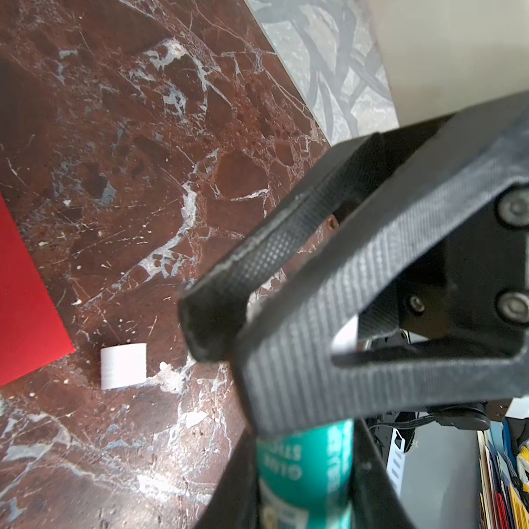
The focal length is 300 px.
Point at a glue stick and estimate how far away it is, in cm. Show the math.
Location: (303, 463)
Opposite edges: (258, 474), (351, 474)
Size in the image = 351 - 258 = 93 px
Physical size ~ 1.9 cm
Depth = focal length * physical size / size in the image = 300 * 1.9 / 93 = 6.1 cm
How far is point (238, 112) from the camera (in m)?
0.34
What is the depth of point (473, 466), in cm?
54.9
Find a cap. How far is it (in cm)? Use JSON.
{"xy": [123, 366], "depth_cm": 17.4}
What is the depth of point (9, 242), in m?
0.17
